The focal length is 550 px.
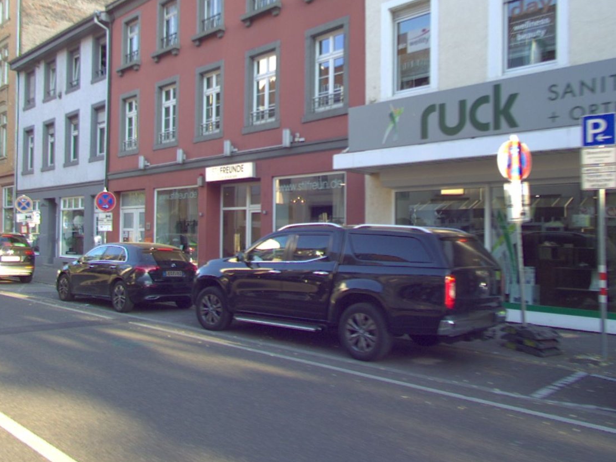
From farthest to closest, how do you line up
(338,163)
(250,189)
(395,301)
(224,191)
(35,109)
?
(35,109)
(250,189)
(224,191)
(338,163)
(395,301)

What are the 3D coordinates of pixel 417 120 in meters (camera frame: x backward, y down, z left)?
(-10.11, -1.95, -1.98)

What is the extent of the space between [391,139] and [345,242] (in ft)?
11.4

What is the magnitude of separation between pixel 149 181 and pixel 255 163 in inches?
214

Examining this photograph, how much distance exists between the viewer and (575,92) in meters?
7.95

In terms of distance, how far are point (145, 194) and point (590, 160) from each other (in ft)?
47.1

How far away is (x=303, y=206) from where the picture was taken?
20.1m

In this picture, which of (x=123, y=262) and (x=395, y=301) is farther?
(x=123, y=262)

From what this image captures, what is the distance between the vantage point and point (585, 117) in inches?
299

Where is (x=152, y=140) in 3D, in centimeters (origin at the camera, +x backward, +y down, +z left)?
(-1839, -296, 527)

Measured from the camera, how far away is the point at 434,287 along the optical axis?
259 inches

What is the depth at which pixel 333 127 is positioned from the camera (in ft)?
42.6

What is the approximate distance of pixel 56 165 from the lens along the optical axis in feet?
77.0

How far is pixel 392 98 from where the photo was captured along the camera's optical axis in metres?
11.9

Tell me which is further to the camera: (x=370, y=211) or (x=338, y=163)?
(x=370, y=211)

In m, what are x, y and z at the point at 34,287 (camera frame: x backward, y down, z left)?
(-17.13, 1.74, 8.65)

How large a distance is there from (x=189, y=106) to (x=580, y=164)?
38.5 feet

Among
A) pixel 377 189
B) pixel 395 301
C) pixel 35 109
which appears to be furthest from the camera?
pixel 35 109

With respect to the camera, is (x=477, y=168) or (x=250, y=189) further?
(x=250, y=189)

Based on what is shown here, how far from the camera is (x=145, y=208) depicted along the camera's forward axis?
729 inches

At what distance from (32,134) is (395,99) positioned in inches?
811

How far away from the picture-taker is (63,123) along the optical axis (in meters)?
23.1

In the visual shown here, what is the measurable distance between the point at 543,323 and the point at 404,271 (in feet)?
13.8
